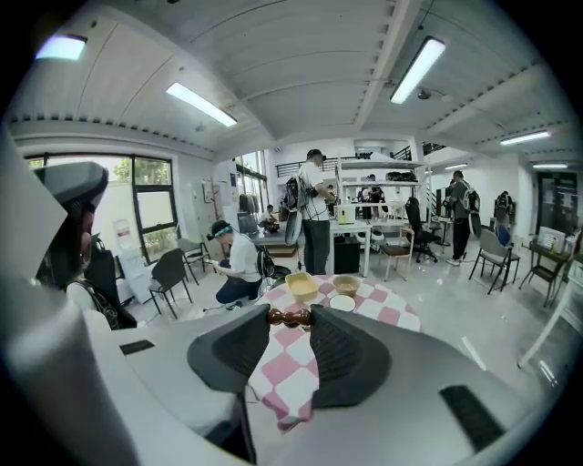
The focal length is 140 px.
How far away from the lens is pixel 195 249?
7.362ft

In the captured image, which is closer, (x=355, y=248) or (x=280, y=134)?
(x=355, y=248)

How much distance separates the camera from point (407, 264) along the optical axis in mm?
1891

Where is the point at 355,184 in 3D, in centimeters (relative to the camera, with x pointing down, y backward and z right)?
(-95.2, -239.7, 122.9)

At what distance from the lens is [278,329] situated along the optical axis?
38.3 centimetres

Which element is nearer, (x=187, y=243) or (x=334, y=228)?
(x=334, y=228)

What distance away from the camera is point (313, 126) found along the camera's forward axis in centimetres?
261.2

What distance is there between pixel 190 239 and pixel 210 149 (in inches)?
93.59

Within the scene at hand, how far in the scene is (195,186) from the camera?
237.9cm

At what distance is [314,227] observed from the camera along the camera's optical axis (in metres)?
1.492

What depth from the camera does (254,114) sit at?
179.4cm

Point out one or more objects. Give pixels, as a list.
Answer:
- brown-handled spoon (279, 317)

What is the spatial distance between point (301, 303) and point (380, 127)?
12.851ft

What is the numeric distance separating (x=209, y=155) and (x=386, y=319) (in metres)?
4.329

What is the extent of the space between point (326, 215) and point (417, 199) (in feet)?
5.949

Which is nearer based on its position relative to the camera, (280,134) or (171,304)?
(171,304)

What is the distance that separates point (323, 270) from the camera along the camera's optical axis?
5.280ft

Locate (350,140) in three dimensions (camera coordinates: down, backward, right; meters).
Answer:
(-5.587, -6.879, 3.505)
